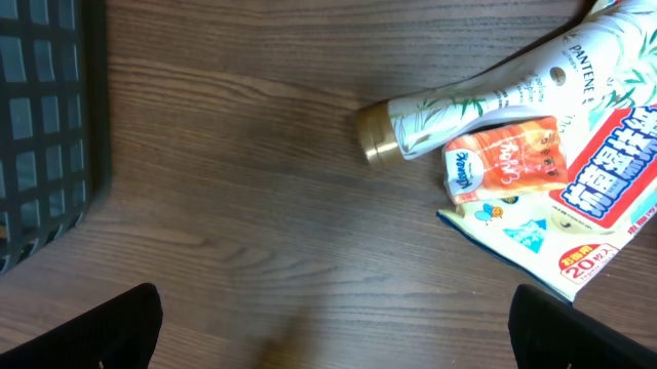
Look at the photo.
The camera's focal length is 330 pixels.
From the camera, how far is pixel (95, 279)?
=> 37.4 cm
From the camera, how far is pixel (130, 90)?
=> 30.1 cm
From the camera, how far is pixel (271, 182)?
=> 30.8 cm
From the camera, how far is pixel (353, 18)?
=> 25.7 cm
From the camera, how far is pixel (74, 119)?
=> 25.8 cm
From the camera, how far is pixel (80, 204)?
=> 28.3 cm
